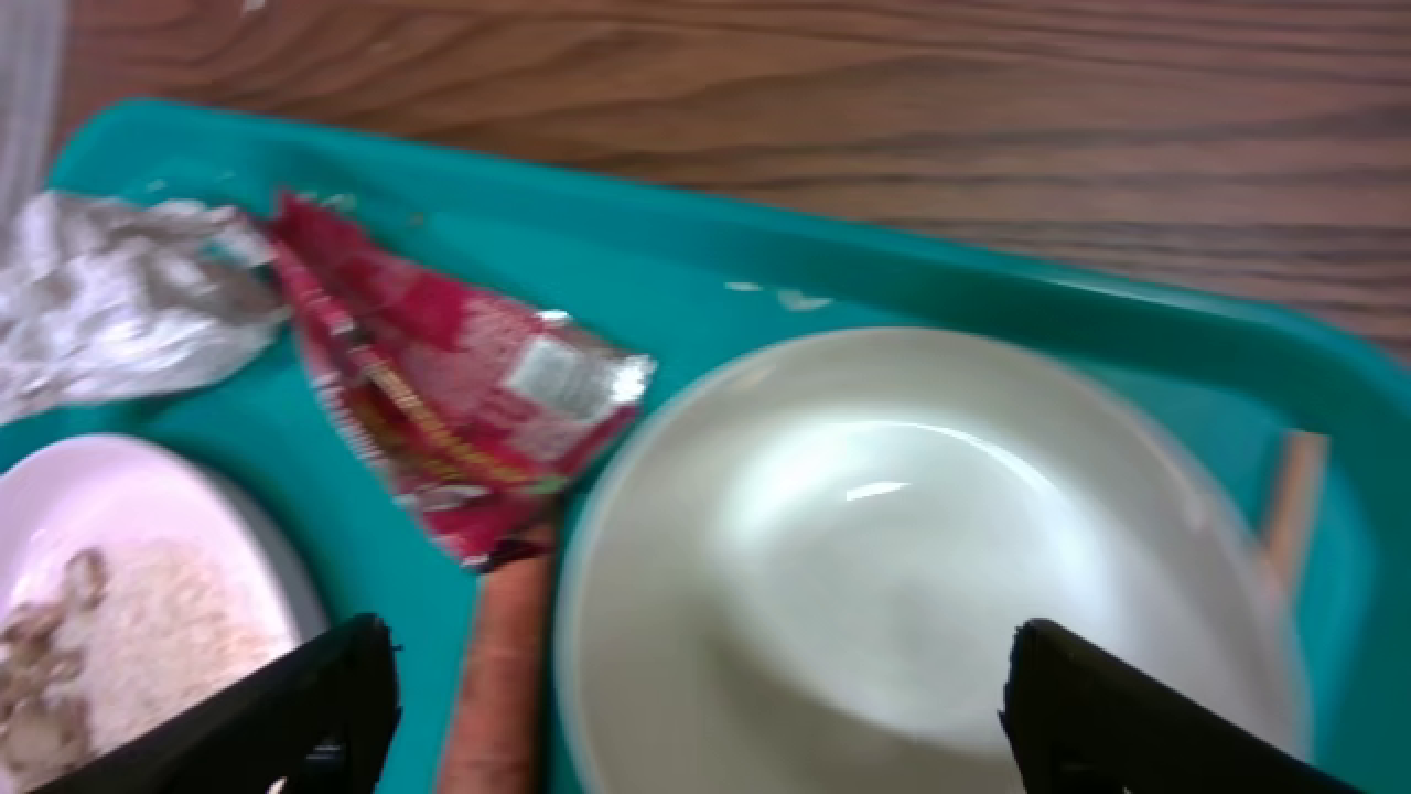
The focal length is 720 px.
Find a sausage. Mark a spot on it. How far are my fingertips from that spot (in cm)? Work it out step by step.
Where the fingertips would meet: at (697, 657), depth ~ 9.5 cm
Sausage: at (492, 742), depth ~ 17.4 cm
Ahead = object depth - fingertip depth = 17.4 - 9.5 = 7.9 cm
Right of the fingertips ~ -5.0 cm
Down from the fingertips ~ 5.0 cm
Straight-line distance = sqrt(ahead**2 + right**2 + down**2) = sqrt(7.9**2 + (-5.0)**2 + 5.0**2) = 10.6 cm
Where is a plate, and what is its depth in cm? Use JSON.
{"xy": [894, 492], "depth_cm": 16.6}
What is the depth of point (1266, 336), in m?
0.13
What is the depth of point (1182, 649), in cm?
14.5
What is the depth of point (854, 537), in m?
0.17
